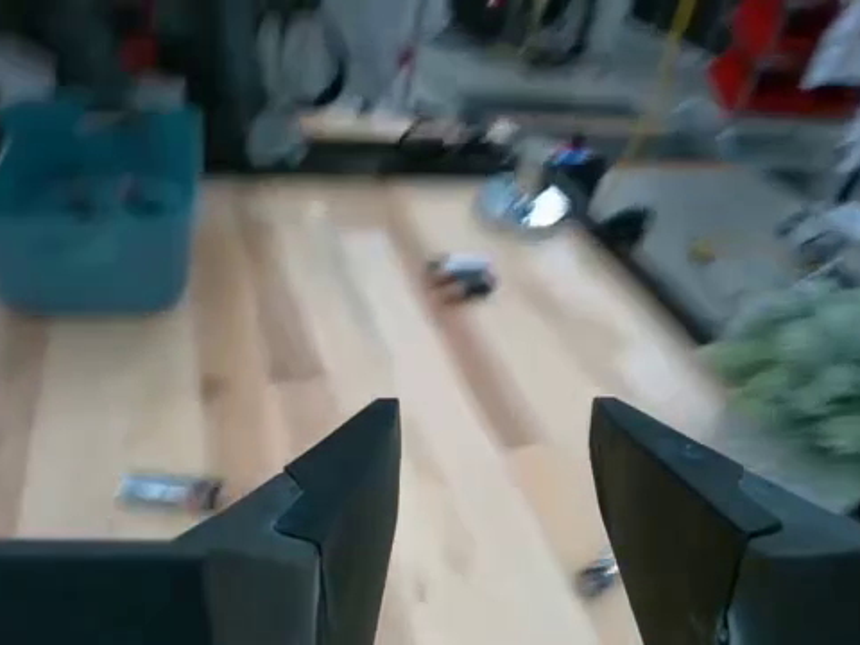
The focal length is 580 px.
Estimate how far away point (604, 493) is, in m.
0.09
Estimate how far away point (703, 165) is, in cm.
361.5
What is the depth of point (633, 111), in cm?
400.9
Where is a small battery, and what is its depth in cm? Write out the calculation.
Position in the image: (151, 490)
Edges: (121, 488), (219, 495)
Apparent size = sqrt((219 - 121)^2 + (495 - 488)^2) = 98 px
Real size ≈ 5.0 cm
Depth = focal length * real size / apparent size = 580 * 5.0 / 98 = 29.6 cm
